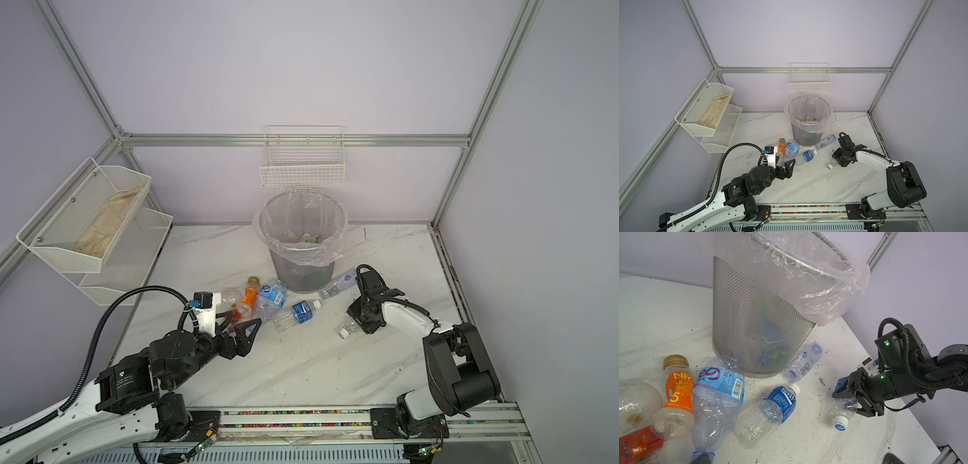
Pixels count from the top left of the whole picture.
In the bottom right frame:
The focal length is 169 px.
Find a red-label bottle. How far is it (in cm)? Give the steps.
Location: (635, 448)
Opposite edges: (630, 433), (641, 457)
Span in pixels = sqrt((641 - 630)^2 + (457 - 433)^2) = 26 px
Real span ≈ 3.3 cm
Depth = focal length * real span / span in pixels = 169 * 3.3 / 26 = 21.4 cm
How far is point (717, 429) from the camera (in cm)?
28.0
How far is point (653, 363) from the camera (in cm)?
34.2
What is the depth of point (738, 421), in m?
0.34
